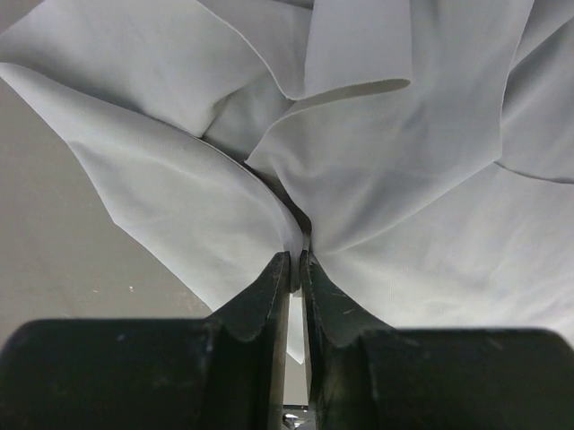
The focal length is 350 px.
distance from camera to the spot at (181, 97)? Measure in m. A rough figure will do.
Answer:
0.13m.
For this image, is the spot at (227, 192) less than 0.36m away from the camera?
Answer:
Yep.
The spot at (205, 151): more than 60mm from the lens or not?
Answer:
Yep.
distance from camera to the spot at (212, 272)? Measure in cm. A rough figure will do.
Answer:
17cm.
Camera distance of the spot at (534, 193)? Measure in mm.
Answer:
140mm.
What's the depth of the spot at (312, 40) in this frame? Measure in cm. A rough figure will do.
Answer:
11cm.
